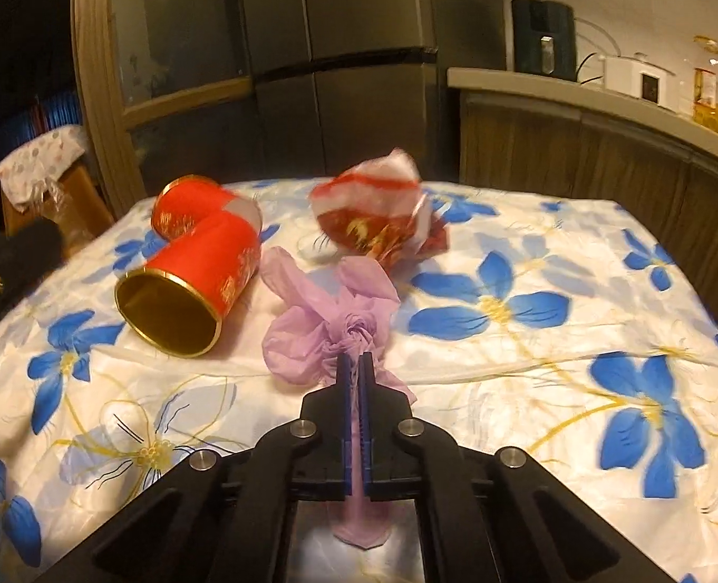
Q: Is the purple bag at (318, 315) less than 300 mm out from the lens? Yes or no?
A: Yes
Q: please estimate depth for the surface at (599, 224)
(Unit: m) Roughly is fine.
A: About 0.30 m
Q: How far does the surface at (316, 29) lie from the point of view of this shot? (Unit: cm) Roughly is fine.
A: About 69 cm
